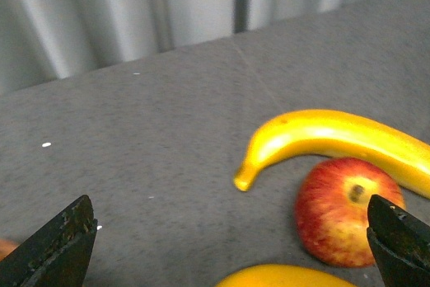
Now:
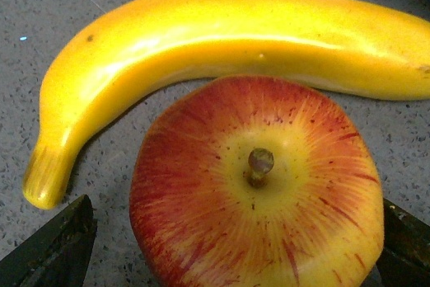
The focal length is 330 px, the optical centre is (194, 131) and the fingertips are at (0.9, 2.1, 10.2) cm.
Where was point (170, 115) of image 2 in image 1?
[326, 163]
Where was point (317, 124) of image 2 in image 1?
[383, 183]
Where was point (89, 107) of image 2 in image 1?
[276, 151]
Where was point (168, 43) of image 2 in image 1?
[322, 135]
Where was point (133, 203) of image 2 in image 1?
[305, 189]
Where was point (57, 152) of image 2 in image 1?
[253, 166]
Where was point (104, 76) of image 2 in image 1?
[287, 140]
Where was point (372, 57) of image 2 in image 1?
[423, 172]
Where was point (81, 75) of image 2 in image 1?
[276, 136]
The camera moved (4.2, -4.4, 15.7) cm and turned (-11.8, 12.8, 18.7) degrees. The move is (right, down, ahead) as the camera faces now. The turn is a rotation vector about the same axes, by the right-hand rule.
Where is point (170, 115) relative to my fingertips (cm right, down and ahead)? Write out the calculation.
In image 1: (326, 163)
Lens distortion: small
Corrected for the turn = (326, 163) rotated by (11.8, -12.8, -18.7) degrees = (241, 65)
Parallax in x = 241 - 170 = 71 px
Pixels from centre = 241 - 194 = 47 px
Depth = (focal length × move right - pixels from centre × move ahead) / parallax = (330 × 4.2 - 47 × 15.7) / 71 = (1386 - 737.9) / 71 = 648.1 / 71 = 9.1 cm
Right of the camera = (x - centre x) × depth / focal length = (170 - 194) × 9.1 / 330 = -0.7 cm
Down from the camera = (y - centre y) × depth / focal length = (115 - 131) × 9.1 / 330 = -0.4 cm
From the fingertips = (right, down, depth) - fingertips = (-0.7, -0.4, 9.1) - (0.9, 2.1, 10.2) = (-1.6, -2.5, -1.1) cm
If I closed now, would that point be between the fingertips? no
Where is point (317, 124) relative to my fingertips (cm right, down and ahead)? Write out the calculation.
In image 1: (383, 183)
Lens distortion: small
Corrected for the turn = (383, 183) rotated by (11.8, -12.8, -18.7) degrees = (292, 67)
Parallax in y = 67 - 124 = -57 px
Pixels from centre = 67 - 131 = -64 px
Depth = (focal length × move down - pixels from centre × move ahead) / parallax = (330 × (-4.4) - (-64) × 15.7) / (-57) = (-1452 - (-1004.8)) / (-57) = -447.2 / (-57) = 7.8 cm
Right of the camera = (x - centre x) × depth / focal length = (317 - 194) × 7.8 / 330 = 2.9 cm
Down from the camera = (y - centre y) × depth / focal length = (124 - 131) × 7.8 / 330 = -0.2 cm
From the fingertips = (right, down, depth) - fingertips = (2.9, -0.2, 7.8) - (0.9, 2.1, 10.2) = (2.0, -2.3, -2.4) cm
If I closed now, would that point be between the fingertips? no
